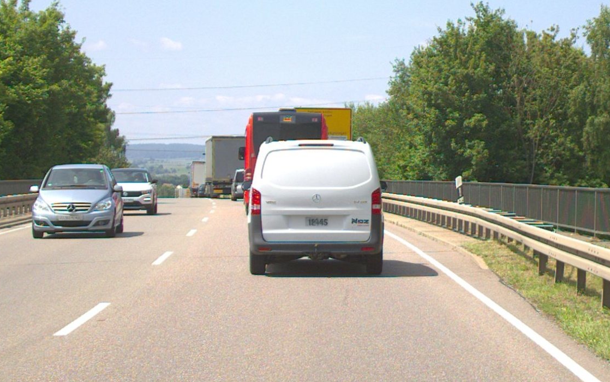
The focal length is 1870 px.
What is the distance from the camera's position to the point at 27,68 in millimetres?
78667

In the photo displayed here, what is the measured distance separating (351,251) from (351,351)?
944 cm

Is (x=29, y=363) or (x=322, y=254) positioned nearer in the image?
(x=29, y=363)

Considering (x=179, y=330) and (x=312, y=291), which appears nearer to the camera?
(x=179, y=330)

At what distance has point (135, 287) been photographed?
922 inches

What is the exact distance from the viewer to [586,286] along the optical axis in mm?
22487

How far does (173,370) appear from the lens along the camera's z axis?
45.7 ft

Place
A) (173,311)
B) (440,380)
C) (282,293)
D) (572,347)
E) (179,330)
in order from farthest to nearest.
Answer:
(282,293) → (173,311) → (179,330) → (572,347) → (440,380)

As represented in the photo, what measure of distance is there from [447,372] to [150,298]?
25.9ft

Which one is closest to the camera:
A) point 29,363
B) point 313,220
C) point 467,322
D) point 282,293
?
point 29,363

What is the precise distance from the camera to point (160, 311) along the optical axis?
19434 mm

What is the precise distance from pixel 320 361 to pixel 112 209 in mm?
26900

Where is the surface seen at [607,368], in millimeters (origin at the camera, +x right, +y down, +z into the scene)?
(2295, 1338, 14125)

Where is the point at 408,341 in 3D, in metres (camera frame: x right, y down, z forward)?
(0.90, 1.30, 16.28)

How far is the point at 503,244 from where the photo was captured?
3153 centimetres

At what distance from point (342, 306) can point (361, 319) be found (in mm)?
1652

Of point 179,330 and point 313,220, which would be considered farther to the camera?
point 313,220

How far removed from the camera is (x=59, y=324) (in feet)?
58.3

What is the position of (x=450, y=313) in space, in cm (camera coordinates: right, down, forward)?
(151, 126, 1934)

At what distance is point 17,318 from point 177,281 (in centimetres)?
584

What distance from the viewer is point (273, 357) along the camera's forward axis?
1489 centimetres

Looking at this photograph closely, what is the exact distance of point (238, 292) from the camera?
2239cm

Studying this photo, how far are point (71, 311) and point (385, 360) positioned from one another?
5809 millimetres
